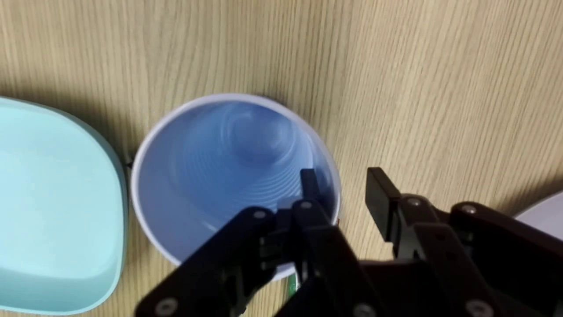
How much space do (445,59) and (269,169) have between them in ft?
0.503

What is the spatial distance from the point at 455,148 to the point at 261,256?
0.206m

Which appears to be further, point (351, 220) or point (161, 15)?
point (351, 220)

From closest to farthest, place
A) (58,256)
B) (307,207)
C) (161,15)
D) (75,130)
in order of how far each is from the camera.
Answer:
(307,207)
(161,15)
(75,130)
(58,256)

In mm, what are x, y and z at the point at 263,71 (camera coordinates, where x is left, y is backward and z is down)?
(16, -240, -63)

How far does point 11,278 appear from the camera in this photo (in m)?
0.294

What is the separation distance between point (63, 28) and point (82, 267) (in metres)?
0.207

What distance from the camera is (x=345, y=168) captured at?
263 mm

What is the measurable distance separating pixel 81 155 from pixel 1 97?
0.063 meters

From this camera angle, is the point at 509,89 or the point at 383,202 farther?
the point at 509,89

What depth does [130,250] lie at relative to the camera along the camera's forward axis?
0.961ft

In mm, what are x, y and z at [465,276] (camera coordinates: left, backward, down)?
(-45, -79, 30)

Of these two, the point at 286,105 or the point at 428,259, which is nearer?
the point at 428,259

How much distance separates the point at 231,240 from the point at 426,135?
201 millimetres

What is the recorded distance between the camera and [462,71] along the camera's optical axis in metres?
0.237

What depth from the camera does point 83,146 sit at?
25.9 centimetres

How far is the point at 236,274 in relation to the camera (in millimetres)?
102

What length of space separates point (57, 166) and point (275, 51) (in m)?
0.202

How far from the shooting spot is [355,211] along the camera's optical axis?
0.903 feet

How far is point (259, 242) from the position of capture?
0.113 metres

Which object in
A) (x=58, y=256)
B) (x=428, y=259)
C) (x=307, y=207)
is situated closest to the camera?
(x=428, y=259)

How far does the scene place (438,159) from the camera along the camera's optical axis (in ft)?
0.850

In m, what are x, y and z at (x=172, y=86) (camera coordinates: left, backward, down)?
(0.086, -0.245, -0.053)
